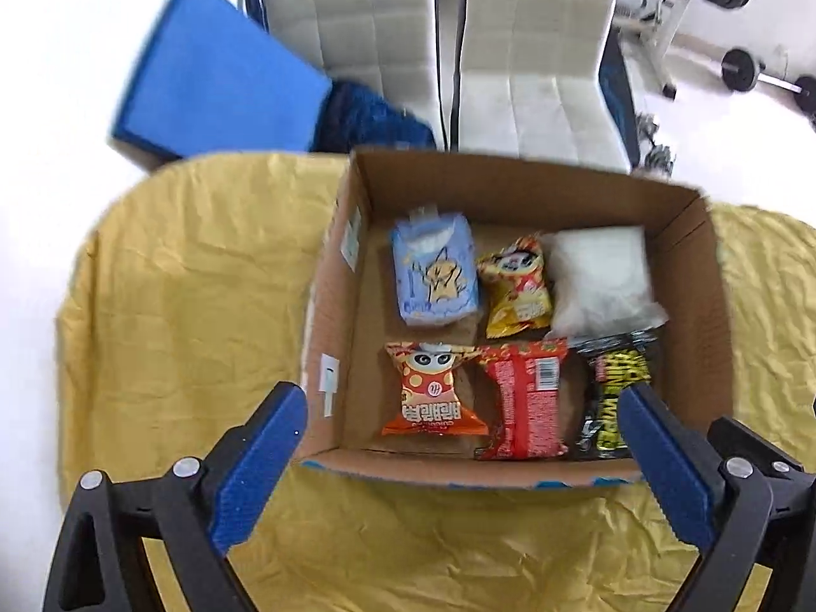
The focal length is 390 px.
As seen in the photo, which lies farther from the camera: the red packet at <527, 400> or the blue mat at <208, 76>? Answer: blue mat
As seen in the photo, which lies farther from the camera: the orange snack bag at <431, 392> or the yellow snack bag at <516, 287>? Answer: yellow snack bag
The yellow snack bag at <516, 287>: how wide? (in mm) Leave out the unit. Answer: 55
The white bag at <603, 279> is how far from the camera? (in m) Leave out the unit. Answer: 0.321
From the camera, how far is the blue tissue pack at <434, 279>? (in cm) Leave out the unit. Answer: 33.5
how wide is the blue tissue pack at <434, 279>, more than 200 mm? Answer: Nope
